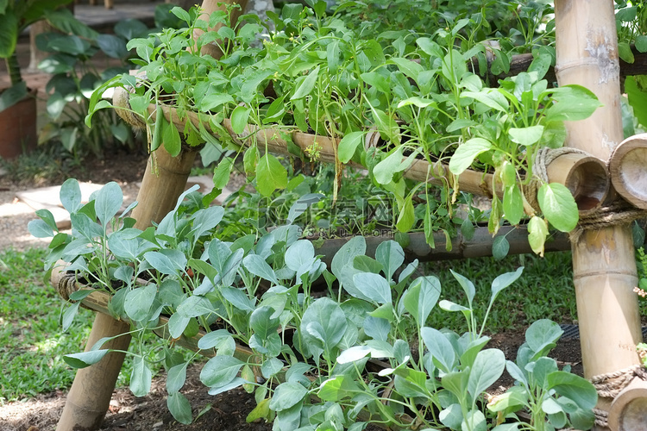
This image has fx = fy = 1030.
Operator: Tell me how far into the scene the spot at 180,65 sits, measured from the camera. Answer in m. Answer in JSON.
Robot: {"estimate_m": 2.498}
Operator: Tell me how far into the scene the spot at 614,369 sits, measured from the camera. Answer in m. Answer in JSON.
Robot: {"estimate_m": 1.836}
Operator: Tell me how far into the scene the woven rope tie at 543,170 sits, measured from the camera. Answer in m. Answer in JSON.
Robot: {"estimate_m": 1.772}
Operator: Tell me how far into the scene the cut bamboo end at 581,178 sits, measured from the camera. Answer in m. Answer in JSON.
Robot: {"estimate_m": 1.833}
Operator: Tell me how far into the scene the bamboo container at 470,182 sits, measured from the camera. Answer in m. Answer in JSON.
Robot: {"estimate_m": 1.912}
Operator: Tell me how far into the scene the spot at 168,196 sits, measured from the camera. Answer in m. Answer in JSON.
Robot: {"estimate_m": 2.809}
